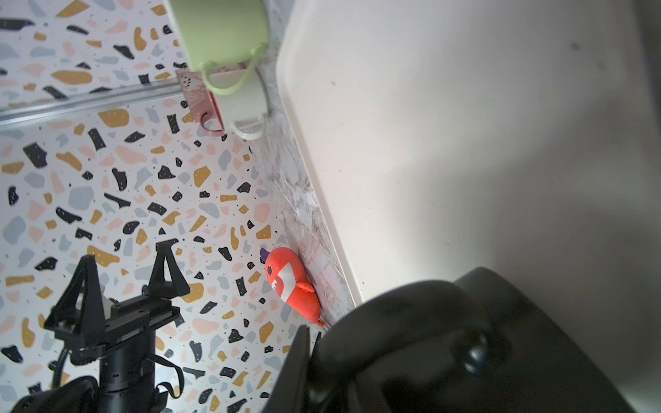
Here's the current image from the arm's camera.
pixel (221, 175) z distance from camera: 29 inches
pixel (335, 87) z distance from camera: 8 inches
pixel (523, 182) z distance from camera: 4 inches
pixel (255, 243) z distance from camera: 30 inches
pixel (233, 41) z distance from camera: 11 inches
